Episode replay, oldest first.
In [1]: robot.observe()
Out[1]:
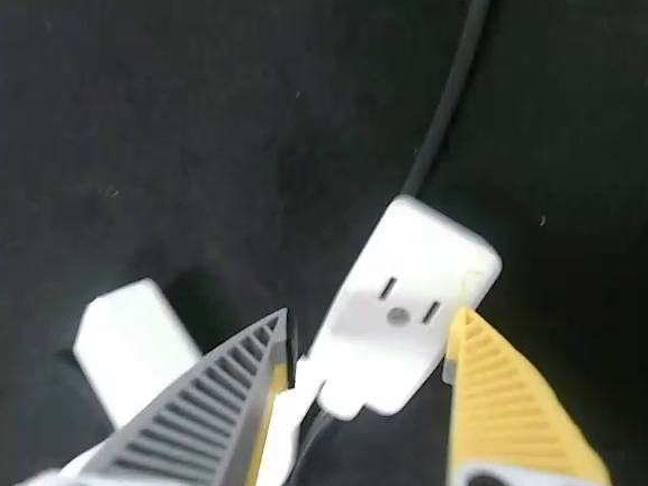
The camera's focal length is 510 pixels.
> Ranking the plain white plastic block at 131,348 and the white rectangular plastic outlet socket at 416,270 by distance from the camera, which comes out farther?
plain white plastic block
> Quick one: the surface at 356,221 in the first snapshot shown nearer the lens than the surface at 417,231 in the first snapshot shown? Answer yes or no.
No
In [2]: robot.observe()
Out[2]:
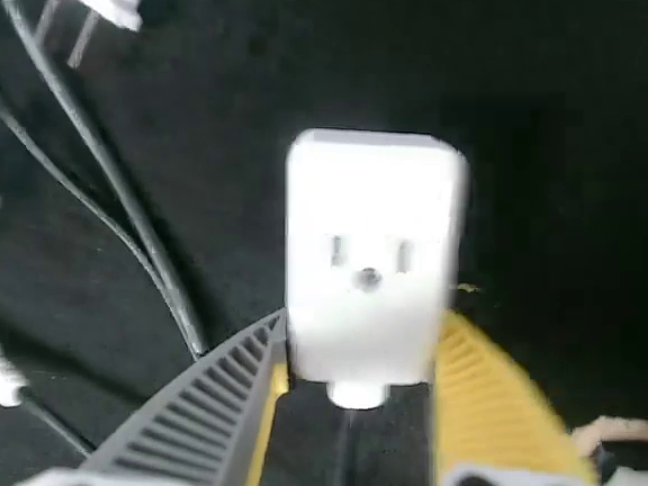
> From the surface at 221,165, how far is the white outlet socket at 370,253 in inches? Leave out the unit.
2.4
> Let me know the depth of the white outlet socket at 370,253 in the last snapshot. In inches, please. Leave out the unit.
4.1
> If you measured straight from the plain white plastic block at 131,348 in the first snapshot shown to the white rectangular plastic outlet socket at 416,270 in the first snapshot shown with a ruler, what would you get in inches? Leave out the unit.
3.6
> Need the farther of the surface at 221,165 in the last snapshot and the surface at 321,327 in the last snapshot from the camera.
surface at 221,165 in the last snapshot
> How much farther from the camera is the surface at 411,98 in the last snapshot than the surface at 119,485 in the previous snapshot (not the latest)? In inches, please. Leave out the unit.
2.1
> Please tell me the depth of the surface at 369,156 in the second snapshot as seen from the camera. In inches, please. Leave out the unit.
3.9
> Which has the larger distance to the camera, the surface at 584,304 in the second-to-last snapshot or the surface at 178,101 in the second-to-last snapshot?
surface at 178,101 in the second-to-last snapshot
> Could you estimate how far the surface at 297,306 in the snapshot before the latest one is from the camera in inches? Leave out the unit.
6.4
